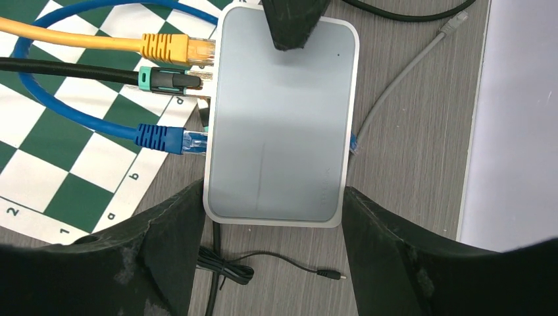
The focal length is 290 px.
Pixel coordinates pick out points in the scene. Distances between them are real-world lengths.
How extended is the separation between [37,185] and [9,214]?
28 millimetres

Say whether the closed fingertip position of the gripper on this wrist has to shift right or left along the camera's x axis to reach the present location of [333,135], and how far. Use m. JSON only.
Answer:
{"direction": "right", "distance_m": 0.030}

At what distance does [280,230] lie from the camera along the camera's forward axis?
284 mm

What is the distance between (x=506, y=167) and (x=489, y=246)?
0.312ft

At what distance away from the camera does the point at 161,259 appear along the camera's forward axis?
90 mm

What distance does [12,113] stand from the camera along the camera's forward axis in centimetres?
21.3

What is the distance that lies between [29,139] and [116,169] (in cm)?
6.4

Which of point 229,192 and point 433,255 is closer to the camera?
point 433,255

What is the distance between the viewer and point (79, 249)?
63mm

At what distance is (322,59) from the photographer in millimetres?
139

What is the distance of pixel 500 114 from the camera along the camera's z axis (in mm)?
341

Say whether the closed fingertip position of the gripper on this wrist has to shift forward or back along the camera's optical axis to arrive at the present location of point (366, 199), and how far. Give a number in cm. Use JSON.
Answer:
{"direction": "back", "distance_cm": 2.9}

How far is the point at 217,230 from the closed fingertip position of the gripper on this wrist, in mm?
135

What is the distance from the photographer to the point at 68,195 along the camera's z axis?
0.226 meters

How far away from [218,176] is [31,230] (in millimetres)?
192

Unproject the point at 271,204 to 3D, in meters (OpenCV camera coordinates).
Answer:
(-0.004, 0.022, 0.138)

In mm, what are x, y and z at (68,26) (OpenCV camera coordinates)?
(-168, -105, 223)

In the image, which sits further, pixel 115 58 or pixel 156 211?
pixel 115 58

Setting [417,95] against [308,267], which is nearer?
[308,267]

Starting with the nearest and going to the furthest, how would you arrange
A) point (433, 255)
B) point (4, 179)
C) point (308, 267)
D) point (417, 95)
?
point (433, 255) < point (4, 179) < point (308, 267) < point (417, 95)

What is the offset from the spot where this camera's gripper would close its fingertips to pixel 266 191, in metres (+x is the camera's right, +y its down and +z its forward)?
(-0.004, -0.001, -0.013)

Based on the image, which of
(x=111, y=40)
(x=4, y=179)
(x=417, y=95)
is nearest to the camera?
(x=111, y=40)

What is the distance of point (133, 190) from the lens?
24.0 centimetres

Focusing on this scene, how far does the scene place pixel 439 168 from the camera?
1.136ft

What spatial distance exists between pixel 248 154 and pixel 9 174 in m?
0.206

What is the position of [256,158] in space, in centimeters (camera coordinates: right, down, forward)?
(-1.2, 0.0, 13.5)

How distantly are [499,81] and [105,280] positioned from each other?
1.434 feet
